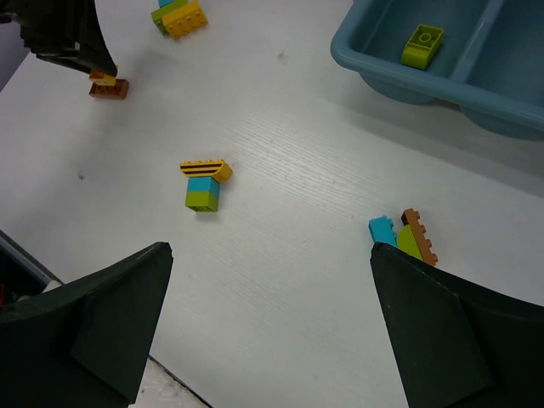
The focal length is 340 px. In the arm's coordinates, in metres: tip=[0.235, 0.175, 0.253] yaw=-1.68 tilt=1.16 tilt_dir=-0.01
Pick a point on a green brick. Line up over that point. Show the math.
Green brick: at (423, 42)
Where the gripper would land: (323, 283)
Gap right in the image ≈ 0.140 m
Gap up in the image ≈ 0.284 m
Image right, in the arm's axes = (cos(yaw), sin(yaw)) = (cos(-1.68), sin(-1.68)) = (-0.109, -0.994)
Image up, in the arm's axes = (-sin(yaw), cos(yaw)) = (0.994, -0.109)
Move = gap right × image right + gap up × image up = 0.140 × (-0.109, -0.994) + 0.284 × (0.994, -0.109) = (0.267, -0.170) m
Target = tip + move = (0.235, 0.175) + (0.267, -0.170) = (0.502, 0.005) m
Distance to move = √(0.267² + (-0.170)²) = 0.317 m
Lined up already (within 0.02 m)? 0.317 ≥ 0.02, so no
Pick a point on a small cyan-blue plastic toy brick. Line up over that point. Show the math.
Small cyan-blue plastic toy brick: at (380, 227)
Where the gripper would land: (323, 283)
Gap right in the image ≈ 0.065 m
Gap up in the image ≈ 0.055 m
Image right, in the arm's axes = (cos(yaw), sin(yaw)) = (cos(-1.68), sin(-1.68)) = (-0.109, -0.994)
Image up, in the arm's axes = (-sin(yaw), cos(yaw)) = (0.994, -0.109)
Move = gap right × image right + gap up × image up = 0.065 × (-0.109, -0.994) + 0.055 × (0.994, -0.109) = (0.048, -0.071) m
Target = tip + move = (0.235, 0.175) + (0.048, -0.071) = (0.283, 0.104) m
Distance to move = √(0.048² + (-0.071)²) = 0.086 m
Lined up already (within 0.02 m)? 0.086 ≥ 0.02, so no
